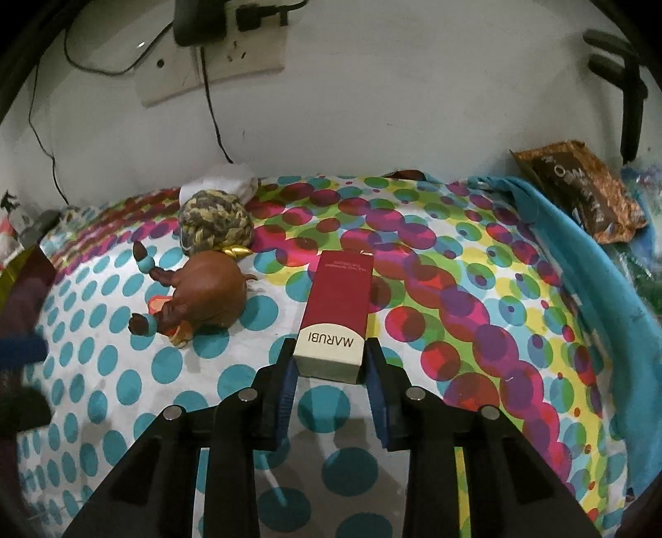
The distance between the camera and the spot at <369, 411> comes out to 10.6 centimetres.
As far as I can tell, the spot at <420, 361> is 12.1 centimetres from the camera.
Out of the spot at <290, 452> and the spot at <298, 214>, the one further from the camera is the spot at <298, 214>.
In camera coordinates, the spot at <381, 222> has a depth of 19.2 centimetres.
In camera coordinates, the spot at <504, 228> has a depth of 18.8 centimetres.
